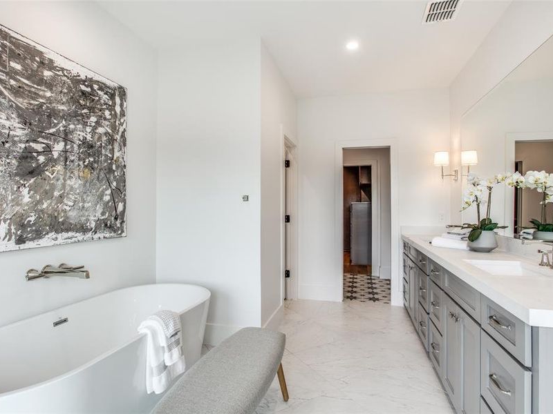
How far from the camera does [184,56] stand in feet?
8.99

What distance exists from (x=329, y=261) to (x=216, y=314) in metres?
1.78

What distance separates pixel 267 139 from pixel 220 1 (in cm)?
110

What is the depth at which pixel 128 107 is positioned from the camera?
245 cm

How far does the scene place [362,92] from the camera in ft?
12.6

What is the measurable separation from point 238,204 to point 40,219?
137cm

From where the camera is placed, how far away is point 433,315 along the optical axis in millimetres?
2122

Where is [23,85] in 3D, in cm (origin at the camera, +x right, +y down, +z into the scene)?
(-143, -68, 167)

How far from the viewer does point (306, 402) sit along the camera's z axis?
1.88 meters

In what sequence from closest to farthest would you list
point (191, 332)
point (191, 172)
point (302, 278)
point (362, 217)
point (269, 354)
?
1. point (269, 354)
2. point (191, 332)
3. point (191, 172)
4. point (302, 278)
5. point (362, 217)

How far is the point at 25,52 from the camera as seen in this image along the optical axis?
1682mm

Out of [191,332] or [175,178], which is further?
[175,178]

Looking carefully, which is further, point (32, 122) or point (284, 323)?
point (284, 323)

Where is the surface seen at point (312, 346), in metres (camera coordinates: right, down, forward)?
(0.32, 1.24, 2.64)

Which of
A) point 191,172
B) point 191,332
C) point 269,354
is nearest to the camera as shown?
point 269,354

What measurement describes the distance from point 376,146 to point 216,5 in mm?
2513

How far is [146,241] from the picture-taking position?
267 centimetres

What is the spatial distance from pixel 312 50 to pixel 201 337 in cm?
264

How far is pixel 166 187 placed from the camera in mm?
2777

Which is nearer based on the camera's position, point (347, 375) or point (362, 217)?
point (347, 375)

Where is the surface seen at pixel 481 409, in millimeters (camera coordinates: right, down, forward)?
(904, 895, 1319)

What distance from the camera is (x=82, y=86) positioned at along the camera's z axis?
6.66ft

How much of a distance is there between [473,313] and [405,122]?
9.48 feet
